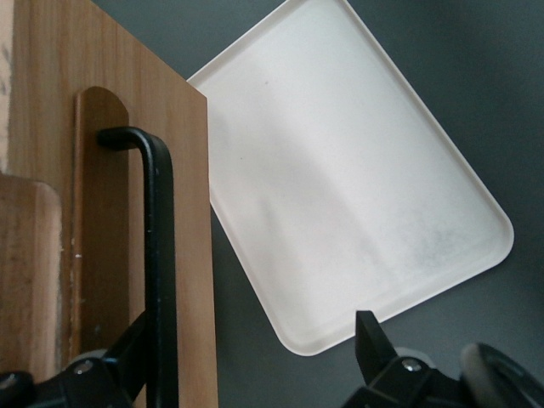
### So how far away from us is the handle bar at pixel [157, 255] in this picture?
13.1 cm

### I want to know how far the tray at pixel [357, 178] is from the camera.
37.4 cm

### What's the camera's distance to the point at [473, 25]?
34.7 cm

### how far the tray at pixel [357, 178] from the handle bar at pixel [157, 255]
28.5 cm

### What's the camera depth reading for the point at [292, 193]?
39.7 cm

